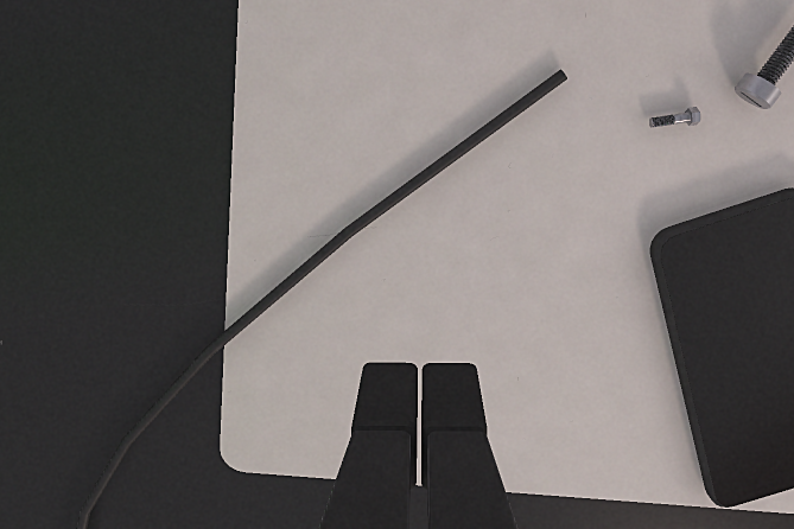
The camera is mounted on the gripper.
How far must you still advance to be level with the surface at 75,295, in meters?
Around 0.159 meters to go.
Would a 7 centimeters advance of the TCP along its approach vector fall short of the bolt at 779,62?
Yes
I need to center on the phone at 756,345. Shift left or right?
Right, no doubt.
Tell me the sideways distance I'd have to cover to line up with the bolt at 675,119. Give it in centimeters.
Should be 9.9 centimeters right.
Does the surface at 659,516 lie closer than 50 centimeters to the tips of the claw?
Yes
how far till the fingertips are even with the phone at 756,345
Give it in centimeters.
16.2 centimeters in the pointing direction.
